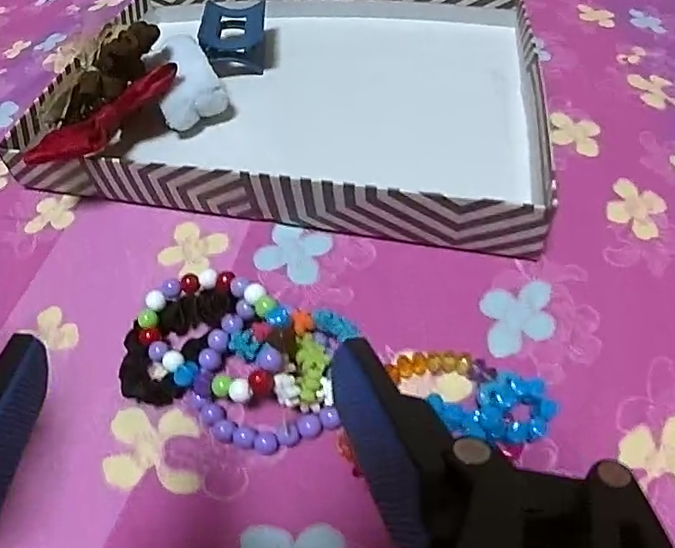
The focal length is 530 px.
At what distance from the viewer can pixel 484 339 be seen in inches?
8.83

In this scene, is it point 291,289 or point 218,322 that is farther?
point 291,289

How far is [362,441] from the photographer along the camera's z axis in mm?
106

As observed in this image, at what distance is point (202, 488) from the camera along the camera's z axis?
19.3cm

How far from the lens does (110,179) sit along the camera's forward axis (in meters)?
0.27

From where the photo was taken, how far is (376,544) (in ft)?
0.58

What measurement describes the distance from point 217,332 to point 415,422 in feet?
0.46

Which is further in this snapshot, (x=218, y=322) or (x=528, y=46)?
(x=528, y=46)

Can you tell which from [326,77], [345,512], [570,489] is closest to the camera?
[570,489]

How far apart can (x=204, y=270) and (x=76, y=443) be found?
10.6 cm

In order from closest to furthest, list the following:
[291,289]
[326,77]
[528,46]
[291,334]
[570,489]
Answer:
[570,489] → [291,334] → [291,289] → [528,46] → [326,77]

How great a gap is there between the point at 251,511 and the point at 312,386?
2.14 inches

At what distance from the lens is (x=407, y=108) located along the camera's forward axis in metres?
0.32

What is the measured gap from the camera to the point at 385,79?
0.34 meters

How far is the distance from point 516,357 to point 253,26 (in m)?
0.28

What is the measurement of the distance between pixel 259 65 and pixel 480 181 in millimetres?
183

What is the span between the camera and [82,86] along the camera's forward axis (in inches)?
12.04

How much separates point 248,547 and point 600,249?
0.21 metres

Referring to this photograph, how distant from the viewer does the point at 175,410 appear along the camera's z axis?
0.21 metres

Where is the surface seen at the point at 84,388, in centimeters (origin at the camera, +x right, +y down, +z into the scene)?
(-11.5, 5.7, 22.1)

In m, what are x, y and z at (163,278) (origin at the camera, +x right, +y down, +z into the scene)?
(-0.088, 0.003, 0.256)

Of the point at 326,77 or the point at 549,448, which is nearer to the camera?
the point at 549,448

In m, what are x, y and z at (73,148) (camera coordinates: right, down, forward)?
(-0.140, -0.067, 0.249)
